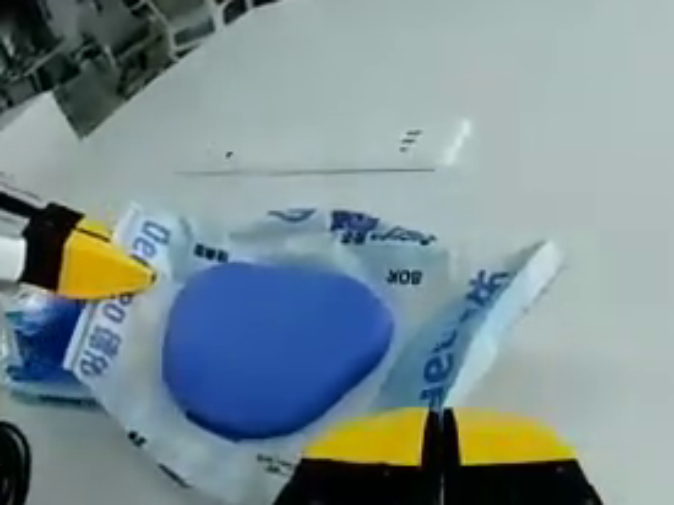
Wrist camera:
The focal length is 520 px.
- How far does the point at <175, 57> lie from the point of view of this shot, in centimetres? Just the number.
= 312.5
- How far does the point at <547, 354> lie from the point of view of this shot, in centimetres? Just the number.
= 20.6
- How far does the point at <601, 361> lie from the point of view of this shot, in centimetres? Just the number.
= 19.0
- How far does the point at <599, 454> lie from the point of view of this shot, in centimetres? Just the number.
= 16.4
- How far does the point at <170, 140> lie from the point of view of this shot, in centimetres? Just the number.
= 62.2
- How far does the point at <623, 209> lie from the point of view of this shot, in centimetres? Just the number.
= 23.9
